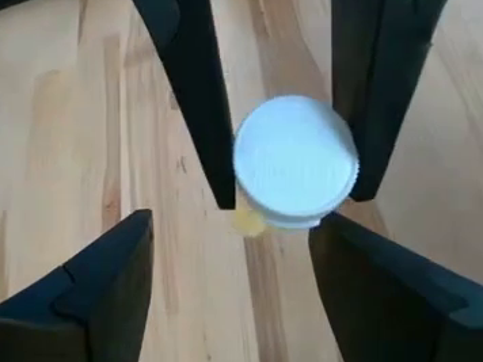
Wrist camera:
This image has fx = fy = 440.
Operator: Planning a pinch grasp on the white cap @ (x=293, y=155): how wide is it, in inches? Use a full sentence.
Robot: In reality, the white cap @ (x=293, y=155) is 1.1 in wide.
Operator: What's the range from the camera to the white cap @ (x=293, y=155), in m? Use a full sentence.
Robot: The distance between the lens and the white cap @ (x=293, y=155) is 0.097 m.
